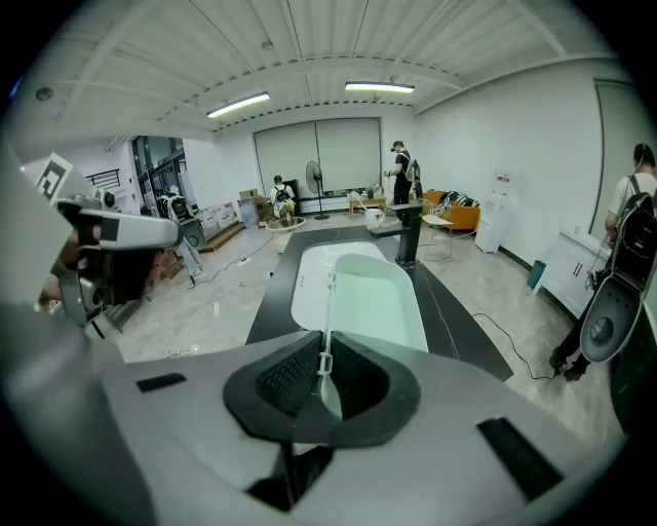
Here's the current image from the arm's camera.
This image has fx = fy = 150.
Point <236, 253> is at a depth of 8.4ft.
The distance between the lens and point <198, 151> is 11.2ft.
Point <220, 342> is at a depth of 3.4ft.
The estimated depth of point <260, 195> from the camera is 13.2ft.
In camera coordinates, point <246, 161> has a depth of 12.2ft.
